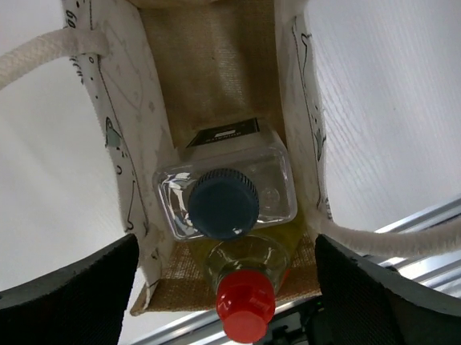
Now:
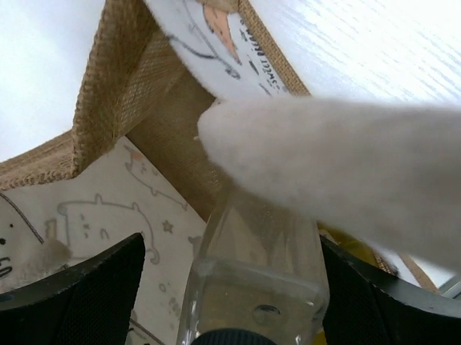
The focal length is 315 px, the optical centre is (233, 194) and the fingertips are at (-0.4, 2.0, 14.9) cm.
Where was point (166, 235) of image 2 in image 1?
[148, 110]
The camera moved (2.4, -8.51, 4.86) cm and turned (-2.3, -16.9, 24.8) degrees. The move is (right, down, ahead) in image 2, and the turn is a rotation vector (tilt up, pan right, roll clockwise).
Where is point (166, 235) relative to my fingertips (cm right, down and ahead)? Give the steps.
Match in image 1: (148, 110)
Lens distortion: small
With the camera's turn undone = (148, 110) rotated by (2.3, 16.9, -24.8) degrees = (211, 124)
Parallax in y = 124 − 235 = -111 px
Pixels from centre = 124 − 194 = -70 px
Depth = (focal length × move down − pixels from centre × move ahead) / parallax = (315 × (-8.51) − (-70) × 4.86) / (-111) = (-2680.65 − (-340.2)) / (-111) = -2340.45 / (-111) = 21.1 cm
Right of the camera = (x − centre x) × depth / focal length = (166 − 233) × 21.1 / 315 = -4.5 cm
Down from the camera = (y − centre y) × depth / focal length = (235 − 194) × 21.1 / 315 = 2.7 cm
Offset = (right, down, depth) − fingertips = (-4.5, 2.7, 21.1) − (-0.4, 2.0, 14.9) = (-4.1, 0.7, 6.2) cm
If I closed now, would that point be between the fingertips? no
